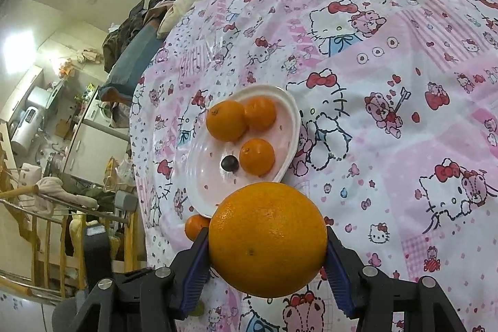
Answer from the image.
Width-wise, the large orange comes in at 5.9cm.
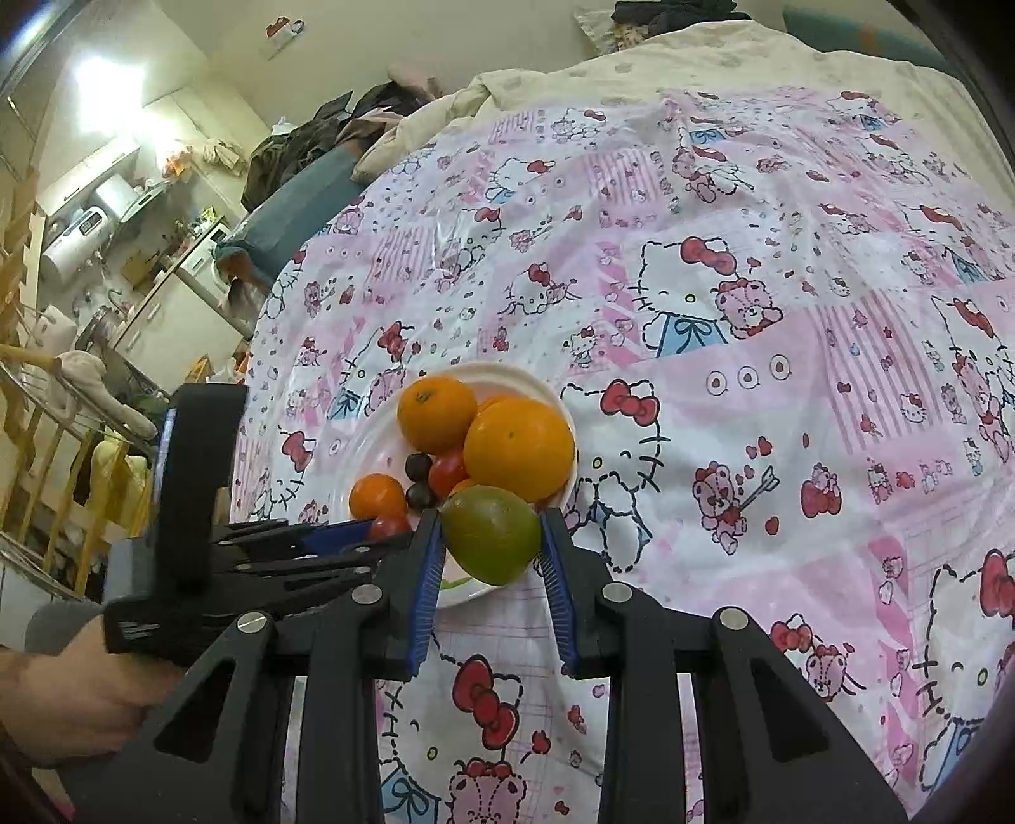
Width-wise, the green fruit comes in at 3.1cm.
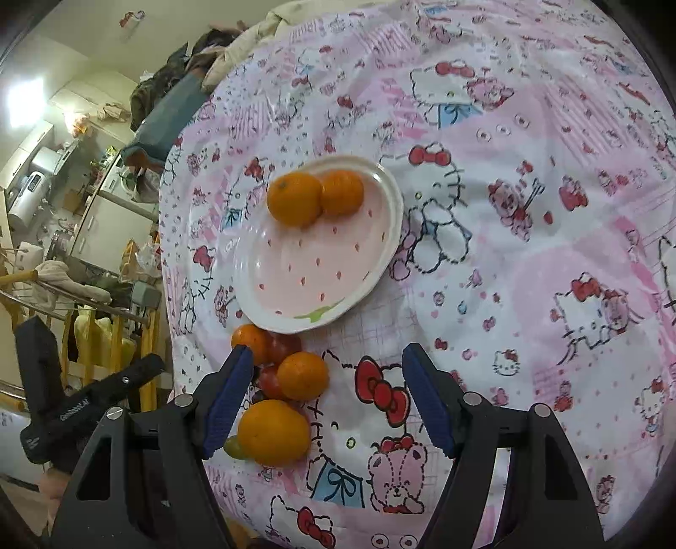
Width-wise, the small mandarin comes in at 4.2cm.
